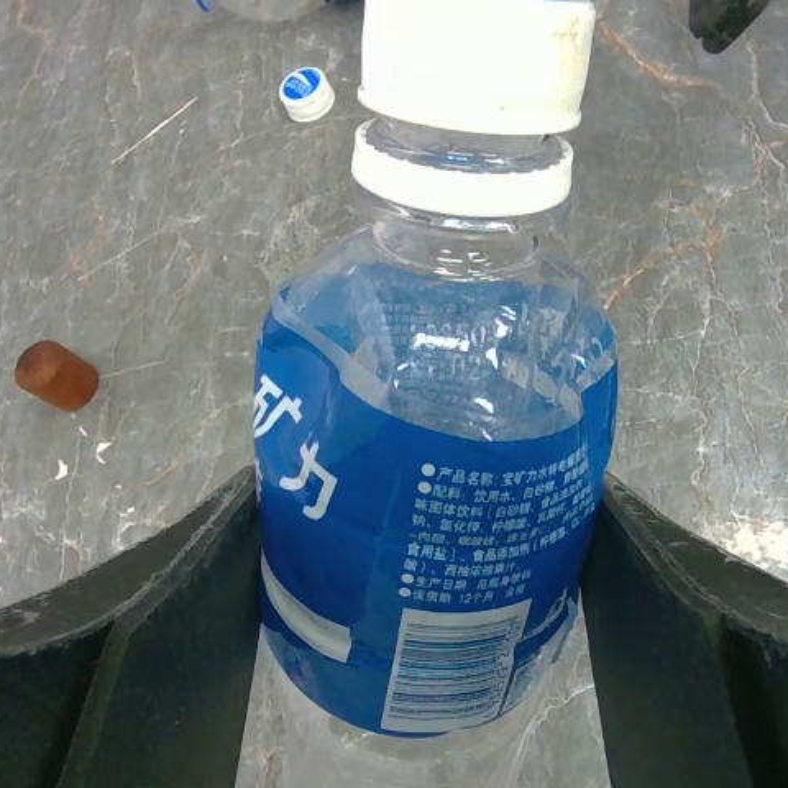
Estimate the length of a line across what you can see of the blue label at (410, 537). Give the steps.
Real size ≈ 5.4 cm
Endpoints: (260, 514), (579, 563)
Size in the image = √((579 - 260)² + (563 - 514)²) = 323 px
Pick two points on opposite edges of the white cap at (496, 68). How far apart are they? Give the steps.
Real size ≈ 2.8 cm
Endpoints: (361, 68), (588, 68)
Size in the image = 588 - 361 = 227 px
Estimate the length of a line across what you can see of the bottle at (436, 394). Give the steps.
Real size ≈ 5.9 cm
Endpoints: (255, 394), (616, 394)
Size in the image = 616 - 255 = 361 px
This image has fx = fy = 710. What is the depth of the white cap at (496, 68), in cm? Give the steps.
Distance from the camera = focal length × real size / size in the image = 710 × 2.8 / 227 = 8.8 cm
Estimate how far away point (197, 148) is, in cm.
44.1
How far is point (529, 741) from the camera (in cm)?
26.9
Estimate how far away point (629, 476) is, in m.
0.299
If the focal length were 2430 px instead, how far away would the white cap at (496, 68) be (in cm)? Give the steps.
Distance from the camera = focal length × real size / size in the image = 2430 × 2.8 / 227 = 30.0 cm
